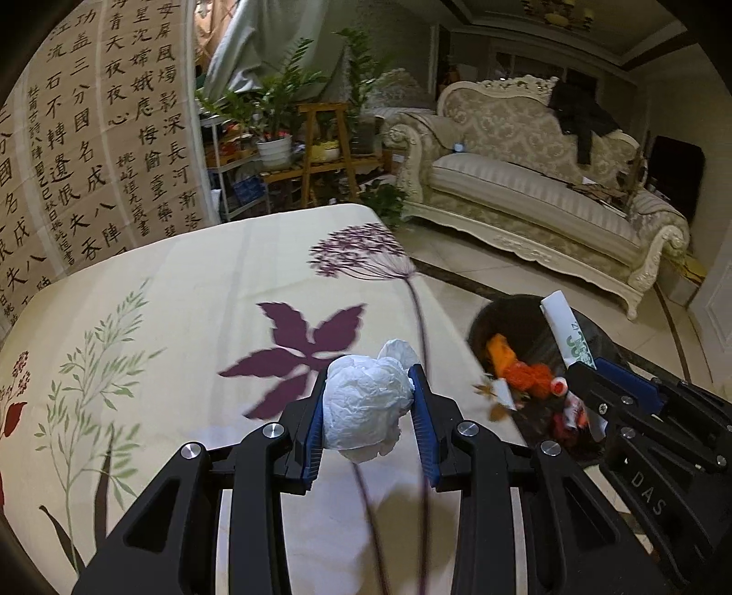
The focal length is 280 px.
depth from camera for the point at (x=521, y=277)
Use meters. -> 1.37 metres
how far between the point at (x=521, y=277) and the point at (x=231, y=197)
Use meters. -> 1.58 metres
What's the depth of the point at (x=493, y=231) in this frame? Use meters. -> 1.41 metres
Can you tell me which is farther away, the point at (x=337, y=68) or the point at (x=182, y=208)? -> The point at (x=337, y=68)
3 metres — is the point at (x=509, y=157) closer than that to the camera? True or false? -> True
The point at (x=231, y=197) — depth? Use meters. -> 1.22 metres
